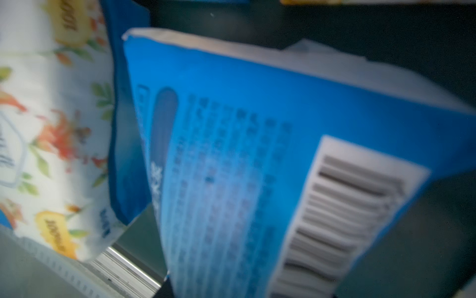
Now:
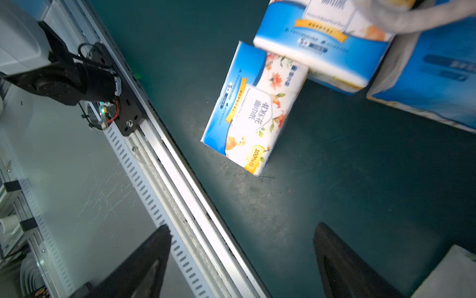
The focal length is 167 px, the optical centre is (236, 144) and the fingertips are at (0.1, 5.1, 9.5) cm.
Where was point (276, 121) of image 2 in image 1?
[46, 148]
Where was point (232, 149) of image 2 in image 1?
[17, 227]
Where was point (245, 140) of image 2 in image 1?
[17, 207]
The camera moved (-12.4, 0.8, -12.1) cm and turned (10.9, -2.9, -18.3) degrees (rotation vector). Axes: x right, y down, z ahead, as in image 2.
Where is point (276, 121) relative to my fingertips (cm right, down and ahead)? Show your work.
In image 1: (46, 148)
Lens distortion: small
With the camera's turn undone = (46, 148) rotated by (-10.9, 2.9, 18.3) degrees = (69, 123)
Disparity in x = 69 - 276 = -207 px
Pixels from centre = 69 - 236 = -167 px
Depth = (focal length * move right - pixels from centre * move ahead) / disparity = (167 * (-12.4) - (-167) * (-12.1)) / (-207) = (-2070.8 - 2020.7) / (-207) = -4091.5 / (-207) = 19.8 cm
Right of the camera ~ 4.8 cm
Down from the camera ~ -2.5 cm
From the fingertips = (right, down, depth) - fingertips = (4.8, -2.5, 19.8) - (0.1, 5.1, 9.5) = (4.7, -7.6, 10.3) cm
Between the fingers? no
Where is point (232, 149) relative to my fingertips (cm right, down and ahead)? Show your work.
In image 1: (17, 227)
Lens distortion: small
With the camera's turn undone = (17, 227) rotated by (-10.9, 2.9, 18.3) degrees = (5, 187)
Disparity in x = 5 - 232 = -227 px
Pixels from centre = 5 - 236 = -231 px
Depth = (focal length * move right - pixels from centre * move ahead) / disparity = (167 * (-12.4) - (-231) * (-12.1)) / (-227) = (-2070.8 - 2795.1) / (-227) = -4865.9 / (-227) = 21.4 cm
Right of the camera = (x - centre x) * depth / focal length = (232 - 236) * 21.4 / 167 = -0.5 cm
Down from the camera = (y - centre y) * depth / focal length = (149 - 144) * 21.4 / 167 = 0.6 cm
From the fingertips = (right, down, depth) - fingertips = (-0.5, 0.6, 21.4) - (0.1, 5.1, 9.5) = (-0.6, -4.5, 11.9) cm
Between the fingers? no
